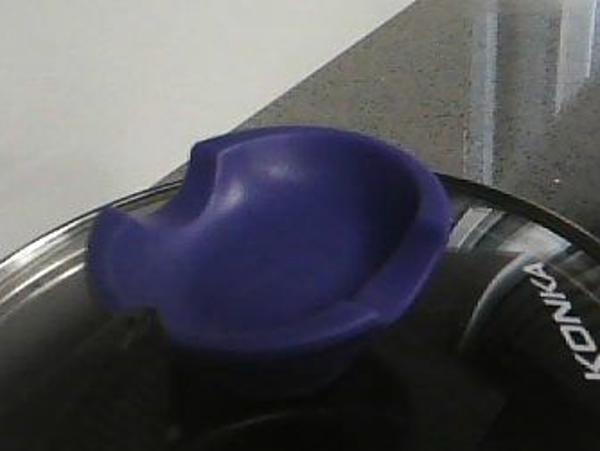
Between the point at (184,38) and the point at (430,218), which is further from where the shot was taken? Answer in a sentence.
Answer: Of the two, the point at (430,218) and the point at (184,38), the farther is the point at (184,38).
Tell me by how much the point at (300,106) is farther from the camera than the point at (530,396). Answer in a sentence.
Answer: Relative to the camera, the point at (300,106) is deeper than the point at (530,396) by 15.8 inches.
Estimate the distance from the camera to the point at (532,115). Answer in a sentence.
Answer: In this image, the depth of the point at (532,115) is roughly 21.3 inches.
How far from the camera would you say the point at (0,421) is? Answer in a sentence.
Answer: The distance between the lens and the point at (0,421) is 3.5 inches.
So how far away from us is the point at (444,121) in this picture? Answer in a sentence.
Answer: The point at (444,121) has a depth from the camera of 21.4 inches.
